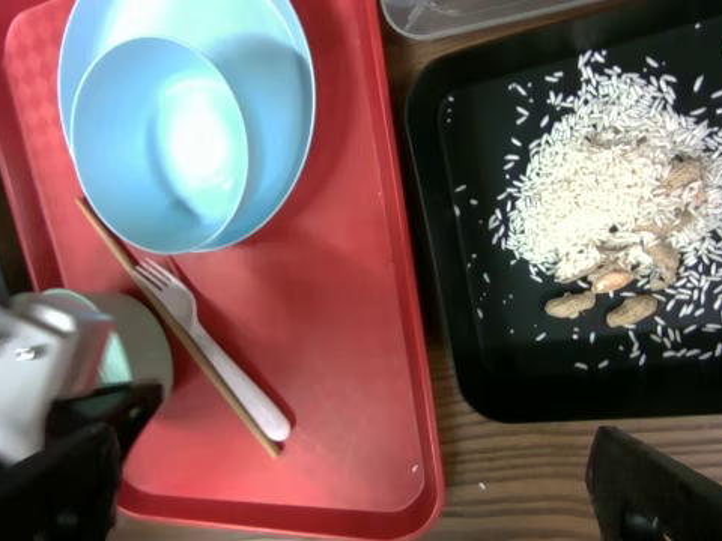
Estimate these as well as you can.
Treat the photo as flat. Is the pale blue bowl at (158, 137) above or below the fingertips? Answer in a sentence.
In the photo, the pale blue bowl at (158, 137) is above the fingertips.
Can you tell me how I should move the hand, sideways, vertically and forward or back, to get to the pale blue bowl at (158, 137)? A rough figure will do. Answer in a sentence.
The three-part move needed to put the fingertips on the pale blue bowl at (158, 137) is 13 cm to the left, 2 cm up and 26 cm forward.
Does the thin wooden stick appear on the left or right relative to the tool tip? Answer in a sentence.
Relative to my fingers, the thin wooden stick is on my left.
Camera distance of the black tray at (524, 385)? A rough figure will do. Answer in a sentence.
The camera is separated from the black tray by 28 cm.
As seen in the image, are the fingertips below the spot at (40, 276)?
Yes.
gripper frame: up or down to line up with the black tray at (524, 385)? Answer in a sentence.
In the gripper's own frame, pointing straight at the black tray at (524, 385) requires the gripper to move down.
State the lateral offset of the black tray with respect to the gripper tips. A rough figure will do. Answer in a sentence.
The left/right gap between the gripper fingers and the black tray measures 10 cm to the right.
